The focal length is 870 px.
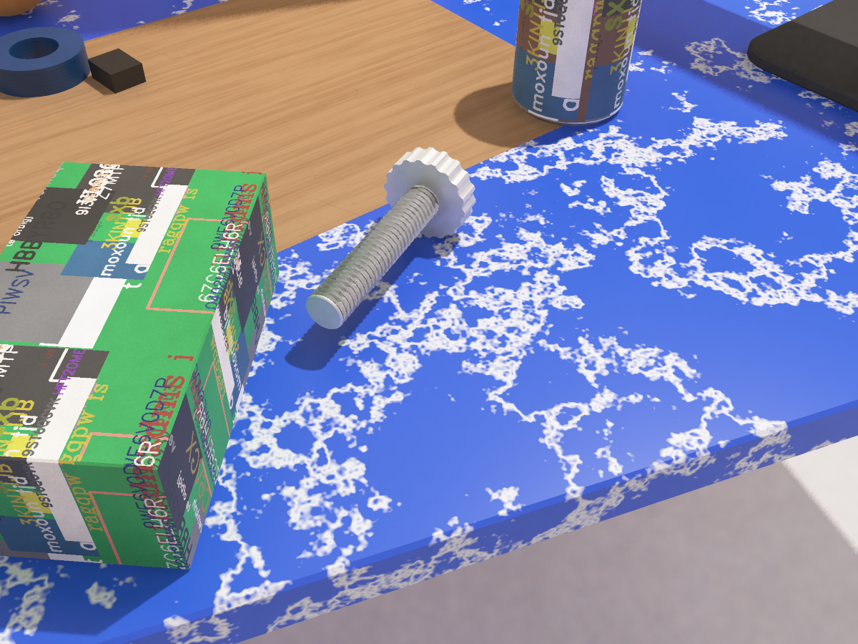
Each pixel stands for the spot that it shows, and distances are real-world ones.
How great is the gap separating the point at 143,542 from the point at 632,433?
204 millimetres

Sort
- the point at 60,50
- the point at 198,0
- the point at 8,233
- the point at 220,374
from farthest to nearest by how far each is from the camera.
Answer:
1. the point at 198,0
2. the point at 60,50
3. the point at 8,233
4. the point at 220,374

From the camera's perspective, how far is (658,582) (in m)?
1.045

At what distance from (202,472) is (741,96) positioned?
44.7 centimetres

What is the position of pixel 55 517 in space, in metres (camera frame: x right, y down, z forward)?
(-0.132, 0.069, 0.309)

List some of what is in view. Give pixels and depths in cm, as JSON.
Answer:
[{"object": "bolt", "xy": [420, 205], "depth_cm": 44.6}, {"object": "block", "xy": [116, 70], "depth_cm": 57.8}]

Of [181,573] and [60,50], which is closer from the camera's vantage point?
[181,573]

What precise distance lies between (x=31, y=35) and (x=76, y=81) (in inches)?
2.04

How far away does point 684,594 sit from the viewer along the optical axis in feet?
3.391

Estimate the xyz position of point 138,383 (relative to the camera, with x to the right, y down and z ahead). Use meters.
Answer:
(-0.104, 0.022, 0.311)

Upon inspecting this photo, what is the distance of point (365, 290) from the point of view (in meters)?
0.406

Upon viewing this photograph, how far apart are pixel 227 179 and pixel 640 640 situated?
800 mm

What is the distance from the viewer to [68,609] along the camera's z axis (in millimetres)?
316

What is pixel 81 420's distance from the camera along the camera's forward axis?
0.298 metres

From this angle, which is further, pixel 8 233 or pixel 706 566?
pixel 706 566

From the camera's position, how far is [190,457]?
32.0cm

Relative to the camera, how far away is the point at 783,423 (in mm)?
385

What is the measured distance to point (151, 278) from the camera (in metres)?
0.352
